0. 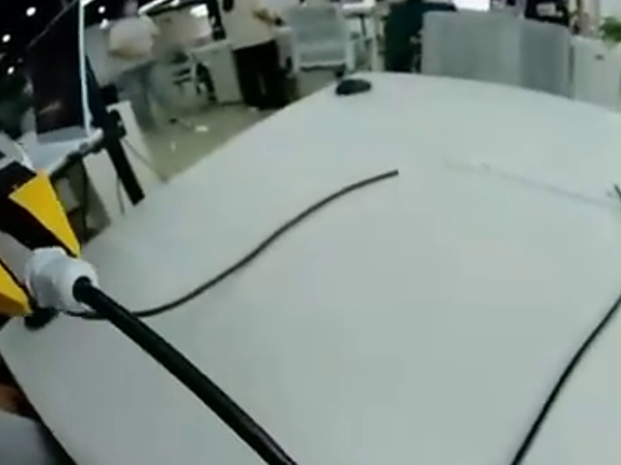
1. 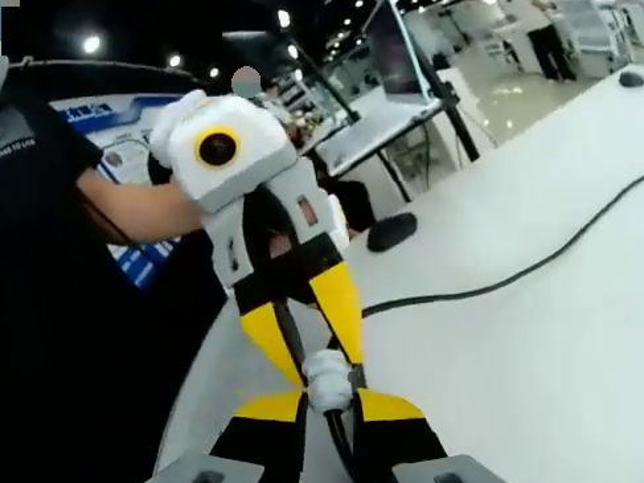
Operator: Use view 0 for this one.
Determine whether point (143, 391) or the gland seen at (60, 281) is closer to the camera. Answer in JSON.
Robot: {"answer": "gland seen at (60, 281)"}
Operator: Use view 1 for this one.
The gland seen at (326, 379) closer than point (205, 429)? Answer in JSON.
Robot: {"answer": true}
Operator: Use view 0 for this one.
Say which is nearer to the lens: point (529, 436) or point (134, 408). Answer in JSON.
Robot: {"answer": "point (529, 436)"}
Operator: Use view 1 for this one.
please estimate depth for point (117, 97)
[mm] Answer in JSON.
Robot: {"answer_mm": 1853}
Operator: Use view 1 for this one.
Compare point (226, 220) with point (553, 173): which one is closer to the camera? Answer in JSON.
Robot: {"answer": "point (226, 220)"}
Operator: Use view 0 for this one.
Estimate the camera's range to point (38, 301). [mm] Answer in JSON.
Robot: {"answer_mm": 119}
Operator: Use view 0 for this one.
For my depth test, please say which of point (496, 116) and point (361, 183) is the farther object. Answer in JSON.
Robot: {"answer": "point (496, 116)"}
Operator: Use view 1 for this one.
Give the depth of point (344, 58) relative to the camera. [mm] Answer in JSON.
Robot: {"answer_mm": 4499}
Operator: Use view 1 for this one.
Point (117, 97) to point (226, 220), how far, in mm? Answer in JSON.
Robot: {"answer_mm": 2860}
